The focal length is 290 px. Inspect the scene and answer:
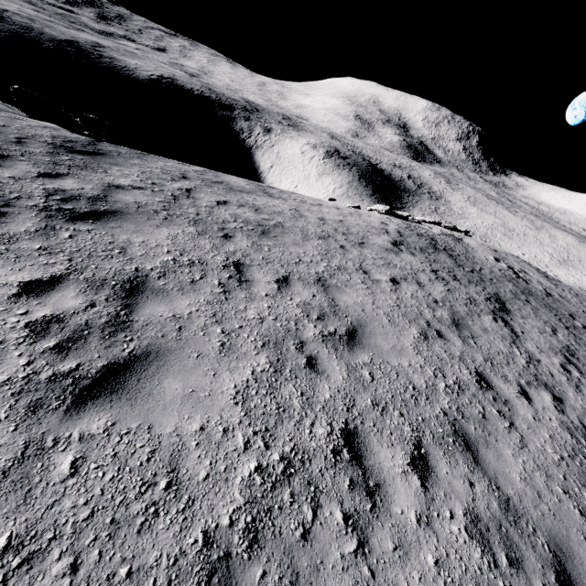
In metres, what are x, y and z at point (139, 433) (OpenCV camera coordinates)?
(-1.60, 1.46, 3.05)

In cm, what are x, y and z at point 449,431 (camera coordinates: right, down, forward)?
(249, 221, 467)

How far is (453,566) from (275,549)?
199cm

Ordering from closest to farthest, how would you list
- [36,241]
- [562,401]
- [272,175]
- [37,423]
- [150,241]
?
[37,423]
[36,241]
[150,241]
[562,401]
[272,175]

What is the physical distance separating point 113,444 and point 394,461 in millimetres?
3337

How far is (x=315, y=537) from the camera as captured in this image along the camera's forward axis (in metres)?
2.87

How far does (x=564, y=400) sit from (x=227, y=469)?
313 inches

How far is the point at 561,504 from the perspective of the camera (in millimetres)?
4309

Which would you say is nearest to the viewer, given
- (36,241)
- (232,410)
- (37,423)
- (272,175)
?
(37,423)

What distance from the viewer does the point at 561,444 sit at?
5.45 metres

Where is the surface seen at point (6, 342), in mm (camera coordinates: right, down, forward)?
(-3229, 563, 3307)

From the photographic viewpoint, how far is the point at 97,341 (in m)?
3.73

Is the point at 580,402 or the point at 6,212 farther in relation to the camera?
the point at 580,402

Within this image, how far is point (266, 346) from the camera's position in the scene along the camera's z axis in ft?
15.5

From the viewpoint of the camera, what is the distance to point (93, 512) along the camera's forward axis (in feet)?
8.02

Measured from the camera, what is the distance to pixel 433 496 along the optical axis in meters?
3.67

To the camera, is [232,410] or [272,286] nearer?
[232,410]

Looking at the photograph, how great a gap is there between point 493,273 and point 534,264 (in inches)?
2853

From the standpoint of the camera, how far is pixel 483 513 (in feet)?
12.2

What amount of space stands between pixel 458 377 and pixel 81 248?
7504 millimetres

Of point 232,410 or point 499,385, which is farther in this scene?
point 499,385

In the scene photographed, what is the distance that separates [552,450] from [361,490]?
4.25m

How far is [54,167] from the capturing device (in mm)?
7078
